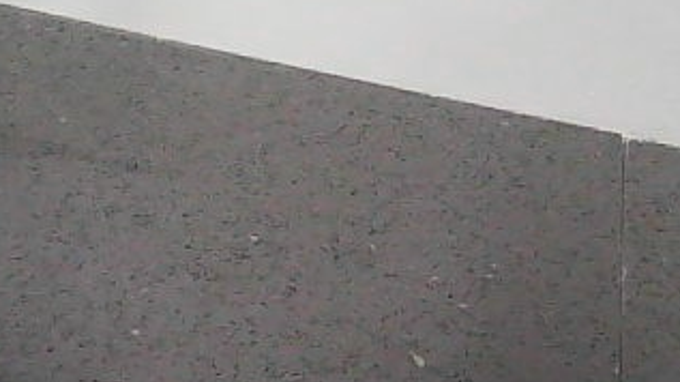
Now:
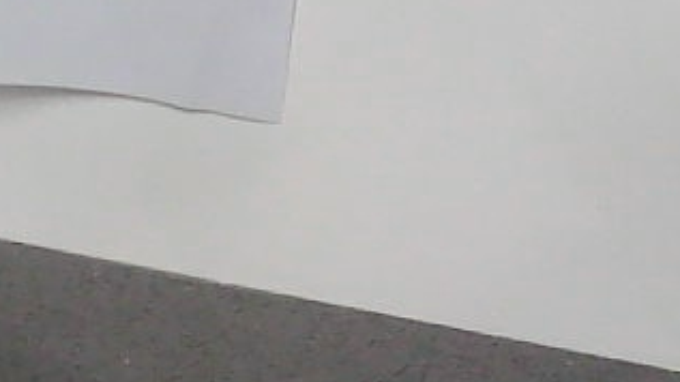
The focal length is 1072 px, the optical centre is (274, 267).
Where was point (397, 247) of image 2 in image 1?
[339, 4]
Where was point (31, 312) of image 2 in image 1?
out of view
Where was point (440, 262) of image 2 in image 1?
[382, 21]
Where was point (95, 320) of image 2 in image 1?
[29, 76]
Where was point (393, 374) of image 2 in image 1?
[330, 135]
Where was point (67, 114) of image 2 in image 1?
out of view
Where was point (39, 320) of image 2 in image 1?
out of view
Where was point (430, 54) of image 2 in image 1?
out of view
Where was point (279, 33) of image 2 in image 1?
out of view
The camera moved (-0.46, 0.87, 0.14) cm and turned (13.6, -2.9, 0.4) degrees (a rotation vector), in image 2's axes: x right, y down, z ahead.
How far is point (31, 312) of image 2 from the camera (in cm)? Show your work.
Same point in image 1: out of view, so can't triangulate
Depth by eye ≈ 61.9 cm
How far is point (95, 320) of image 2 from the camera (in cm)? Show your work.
Same point in image 1: (29, 76)
Lens distortion: small
Corrected for the turn = (29, 76) rotated by (-13.6, 2.9, -0.4) degrees = (88, 335)
Parallax in y = 335 - 320 = 15 px
Pixels from centre = 335 - 267 = 68 px
Depth = (focal length × move down - pixels from centre × move ahead) / parallax = (1072 × 0.87 - 68 × 0.14) / 15 = (932.64 - 9.52) / 15 = 923.12 / 15 = 61.5 cm
